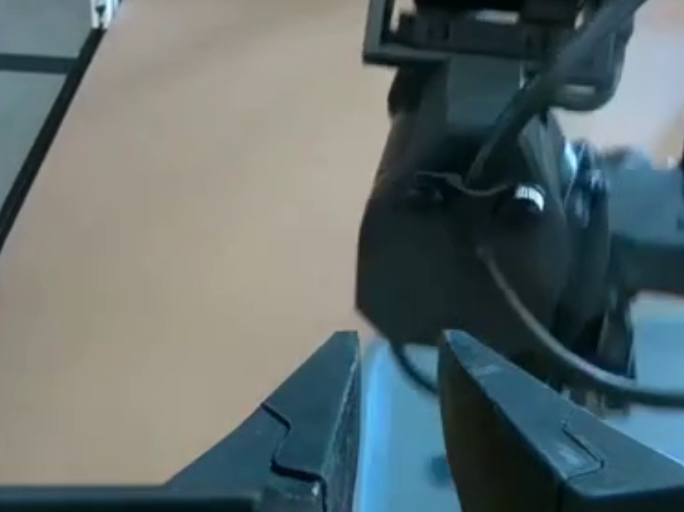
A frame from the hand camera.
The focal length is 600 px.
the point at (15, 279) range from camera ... 47.7 cm
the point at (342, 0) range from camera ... 62.1 cm
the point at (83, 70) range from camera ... 59.6 cm
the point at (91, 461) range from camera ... 40.4 cm
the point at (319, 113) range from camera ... 54.7 cm
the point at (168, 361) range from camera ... 43.6 cm
